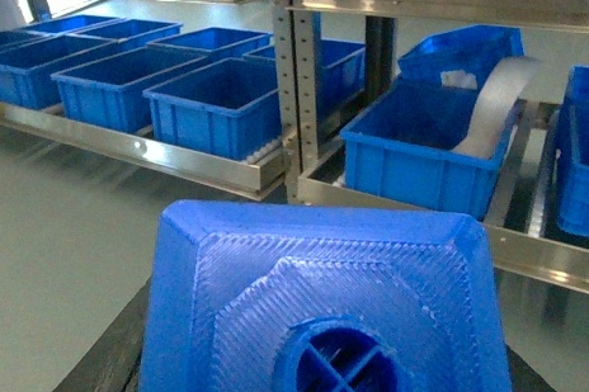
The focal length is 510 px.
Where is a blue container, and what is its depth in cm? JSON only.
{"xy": [311, 330], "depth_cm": 6.5}
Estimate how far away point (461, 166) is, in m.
1.11
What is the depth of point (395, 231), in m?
0.07
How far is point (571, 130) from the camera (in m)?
1.23
